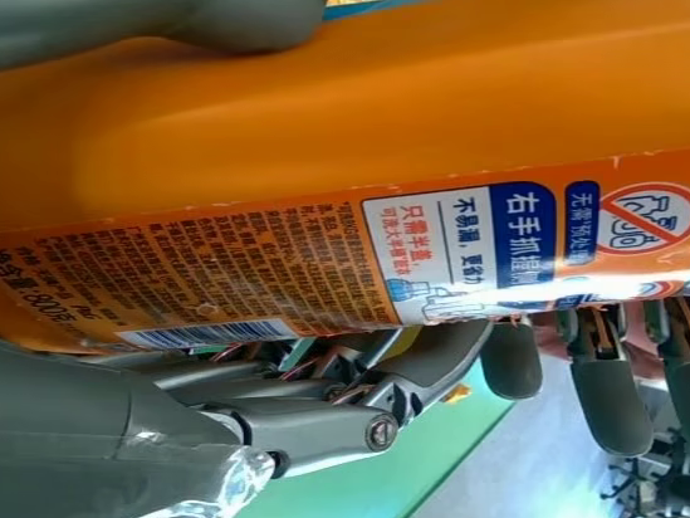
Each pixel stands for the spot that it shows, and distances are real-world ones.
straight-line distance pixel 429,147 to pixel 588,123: 2.5 cm
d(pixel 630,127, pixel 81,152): 9.1 cm
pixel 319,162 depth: 9.4 cm
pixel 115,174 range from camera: 9.7 cm
